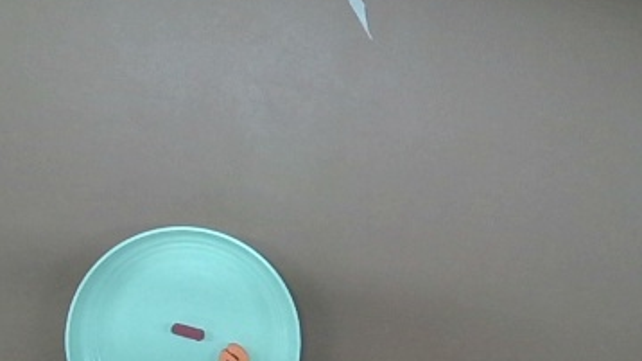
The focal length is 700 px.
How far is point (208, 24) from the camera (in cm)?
58.8
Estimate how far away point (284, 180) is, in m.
0.599
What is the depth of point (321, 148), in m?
0.598
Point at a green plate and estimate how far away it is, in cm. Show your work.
Pixel: (190, 275)
Edges: (65, 341), (300, 341)
Apparent size = 300 - 65 = 235 px
Actual size ≈ 19.9 cm
Depth = focal length · actual size / apparent size = 700 · 19.9 / 235 = 59.3 cm
